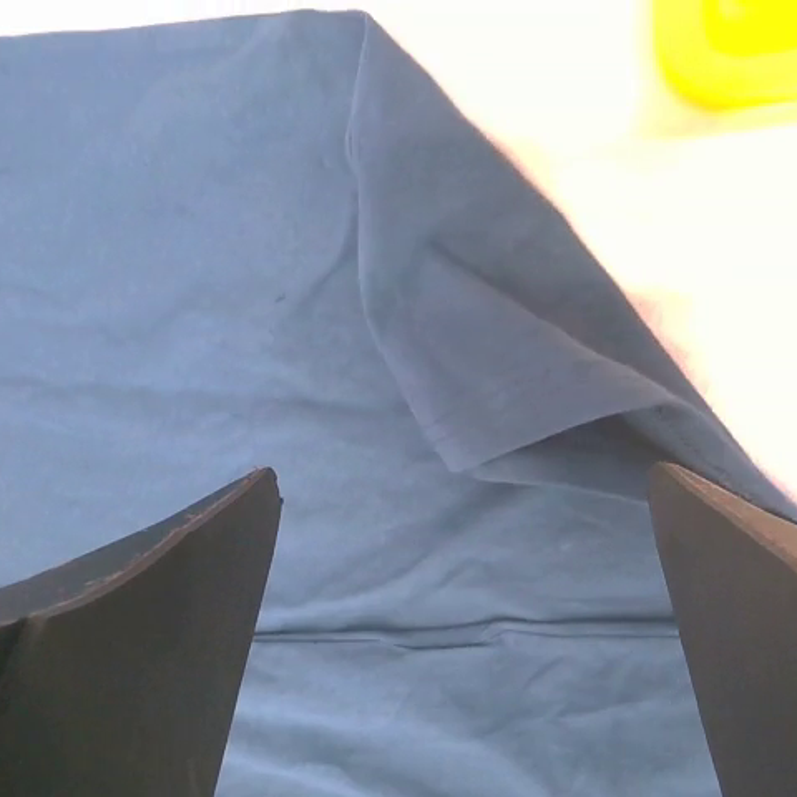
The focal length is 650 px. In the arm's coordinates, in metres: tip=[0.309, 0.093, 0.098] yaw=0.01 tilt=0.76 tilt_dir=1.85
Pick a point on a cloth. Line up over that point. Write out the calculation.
Cloth: at (231, 248)
Spot straight below the gripper: (501, 445)
Offset right in the image: about -0.114 m
Offset up in the image: about 0.063 m
Image right, in the arm's axes = (cos(yaw), sin(yaw)) = (cos(0.01), sin(0.01)) = (1.000, 0.010)
Image up, in the arm's axes = (-sin(yaw), cos(yaw)) = (-0.010, 1.000)
Move = offset right * image right + offset up * image up = -0.114 * (1.000, 0.010) + 0.063 * (-0.010, 1.000) = (-0.115, 0.062) m
Target = tip + move = (0.309, 0.093) + (-0.115, 0.062) = (0.194, 0.155) m
Distance to move = sqrt((-0.115)^2 + 0.062^2) = 0.131 m
Lined up before moving (within 0.02 m)? 0.131 >= 0.02, so no
